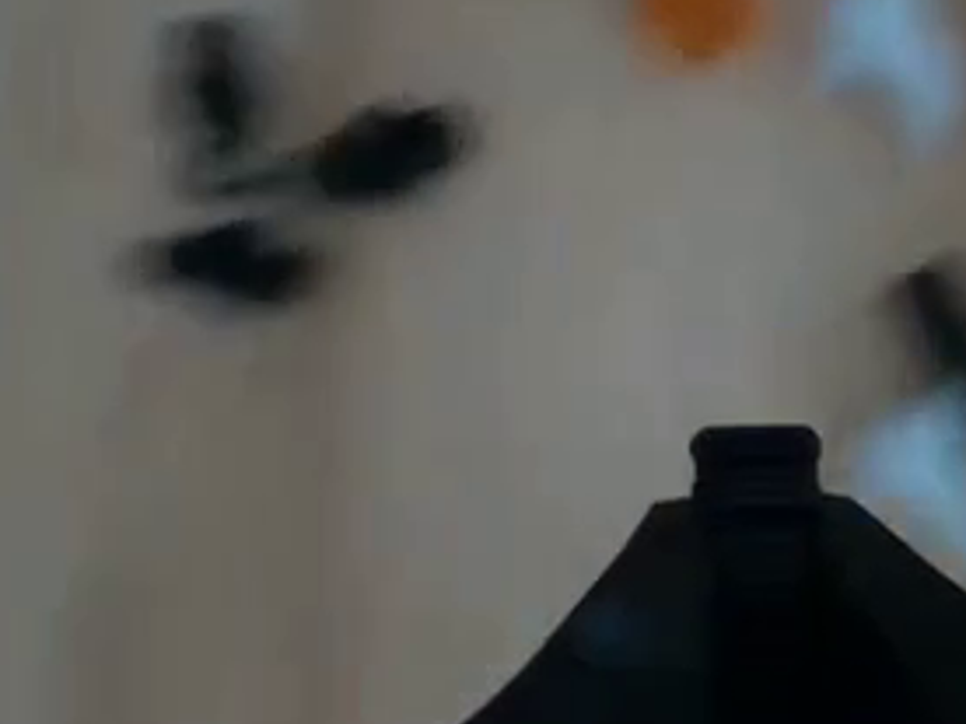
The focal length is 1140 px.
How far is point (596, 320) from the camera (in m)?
0.212
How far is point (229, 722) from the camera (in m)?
0.217
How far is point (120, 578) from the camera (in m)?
0.223
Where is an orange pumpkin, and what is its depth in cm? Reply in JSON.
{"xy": [701, 12], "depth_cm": 21.2}
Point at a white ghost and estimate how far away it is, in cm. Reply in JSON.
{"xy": [887, 43], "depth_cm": 20.6}
